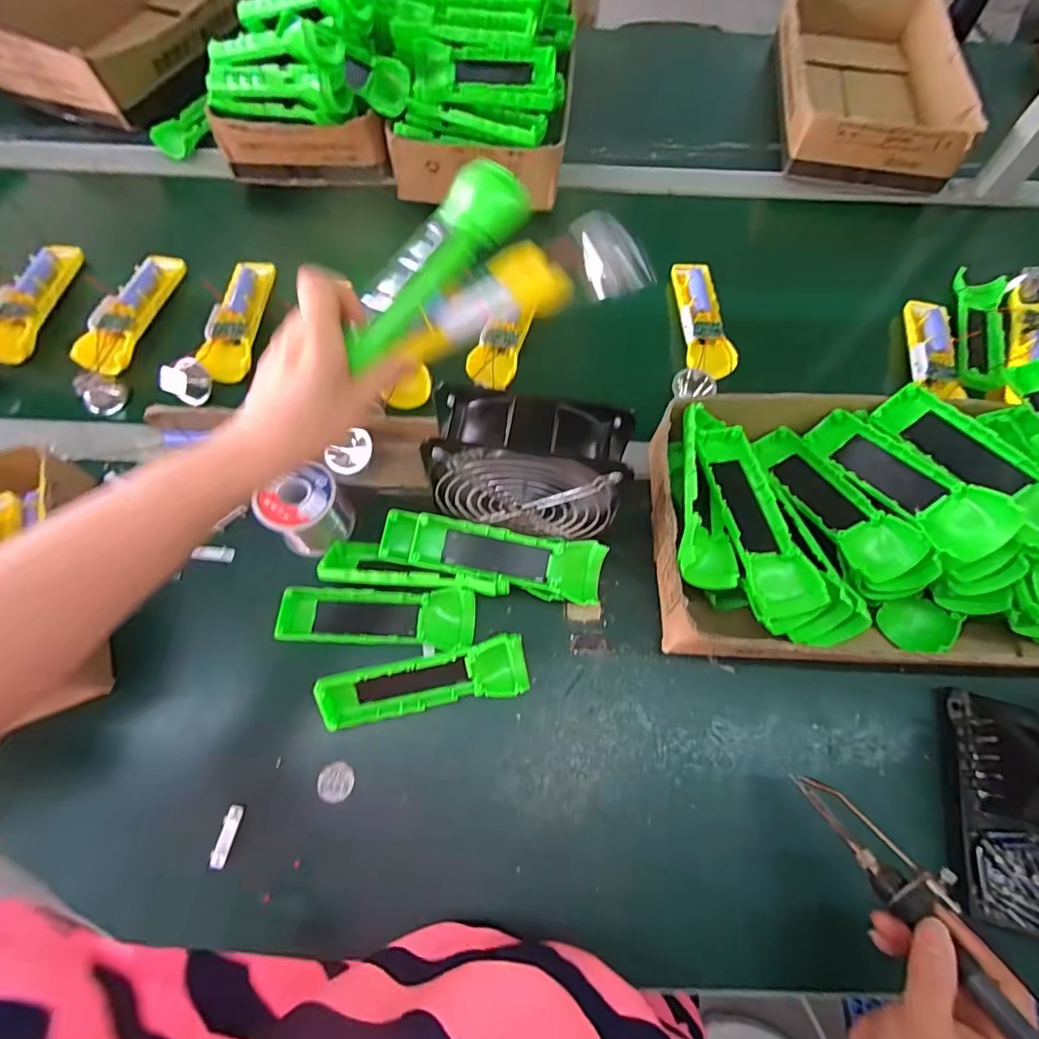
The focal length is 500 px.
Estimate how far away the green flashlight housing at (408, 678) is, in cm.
39.9
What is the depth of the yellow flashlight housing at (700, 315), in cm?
57.4
